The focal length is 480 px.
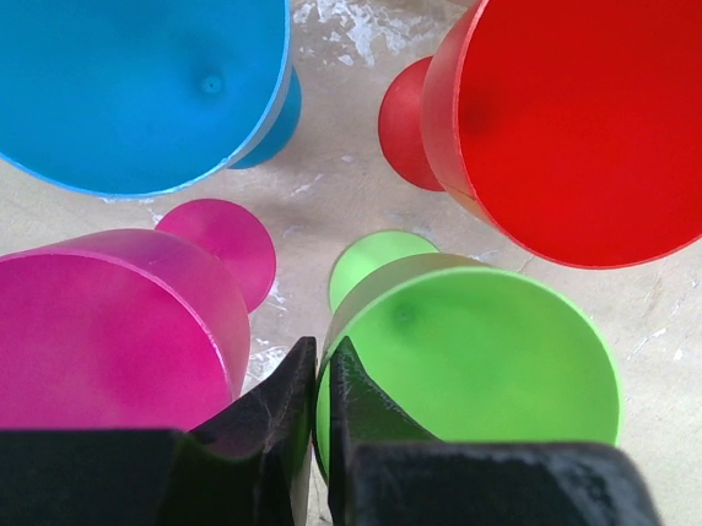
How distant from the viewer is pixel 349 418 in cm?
8.2

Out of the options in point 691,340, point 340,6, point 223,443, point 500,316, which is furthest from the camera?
point 691,340

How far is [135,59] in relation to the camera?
0.171m

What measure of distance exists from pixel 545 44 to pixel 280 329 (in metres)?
0.206

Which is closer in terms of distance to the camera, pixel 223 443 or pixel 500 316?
pixel 223 443

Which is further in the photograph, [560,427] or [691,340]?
[691,340]

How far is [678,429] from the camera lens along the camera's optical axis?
32.1 cm

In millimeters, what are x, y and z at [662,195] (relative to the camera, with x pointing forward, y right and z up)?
(137, 90, 19)

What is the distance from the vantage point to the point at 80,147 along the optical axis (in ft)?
0.423

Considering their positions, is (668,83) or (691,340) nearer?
(668,83)

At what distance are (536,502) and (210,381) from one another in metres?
0.172

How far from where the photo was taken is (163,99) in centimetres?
18.6

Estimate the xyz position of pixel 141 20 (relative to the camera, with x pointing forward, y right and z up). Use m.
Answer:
(0.164, -0.073, 0.084)

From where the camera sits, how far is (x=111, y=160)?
13.4 centimetres

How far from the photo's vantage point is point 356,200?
27.7cm

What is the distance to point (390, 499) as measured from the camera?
0.098 feet

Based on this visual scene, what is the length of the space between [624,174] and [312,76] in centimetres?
17.0

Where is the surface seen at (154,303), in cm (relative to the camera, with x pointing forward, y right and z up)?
(20.5, -8.5, -1.8)

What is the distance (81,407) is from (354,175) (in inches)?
6.93

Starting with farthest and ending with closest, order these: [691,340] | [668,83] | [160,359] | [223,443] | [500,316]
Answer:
[691,340] > [160,359] > [500,316] > [668,83] > [223,443]

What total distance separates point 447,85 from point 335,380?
73 mm

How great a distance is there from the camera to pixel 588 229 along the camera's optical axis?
145mm

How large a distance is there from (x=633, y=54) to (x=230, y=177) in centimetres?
20.0
